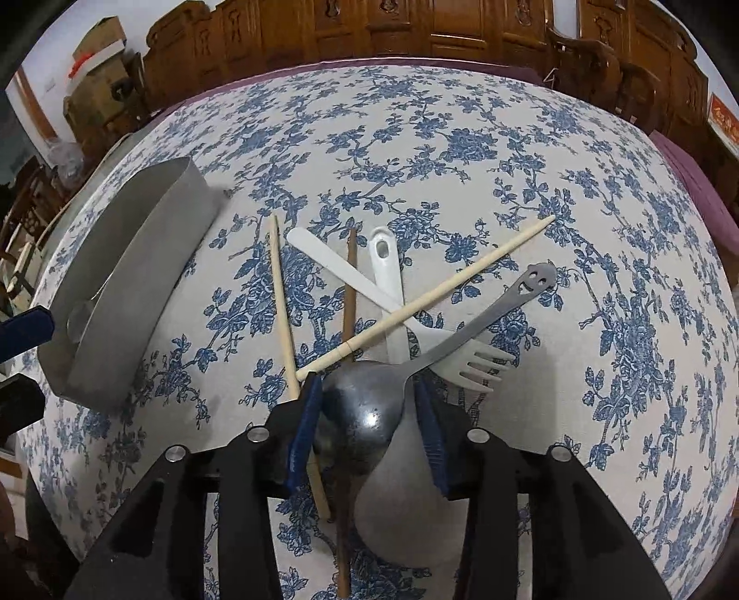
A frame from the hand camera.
Query: What distance is there between the point at [147, 294] and the metal spoon at [365, 406]? Reply in plain English.
Result: About 16.6 centimetres apart.
Query: From the camera, how far is the point at [505, 345]? Reply in plain English.
Result: Close to 13.2 centimetres.
Query: Which has the lower depth value, the point at [155, 245] or the metal spoon at [365, 406]? Reply in plain English.
Result: The metal spoon at [365, 406], it seems.
Query: Please report the distance between the lens and the point at [151, 138]. Reply in plain English.
Result: Around 40.8 centimetres.
Query: does the point at [554, 348] exceed 20 centimetres in distance from the camera
Result: No
Query: Is it more than 8.3 centimetres from the camera to the point at [514, 290]?
Result: Yes
Query: Estimate how far from the lens the point at [257, 299] is. Reply in plain English.
Result: The point at [257, 299] sits about 16.3 centimetres away.
Query: How far from the camera would you say the point at [147, 294] is? Reply in plain English.
Result: Its depth is about 15.5 centimetres.
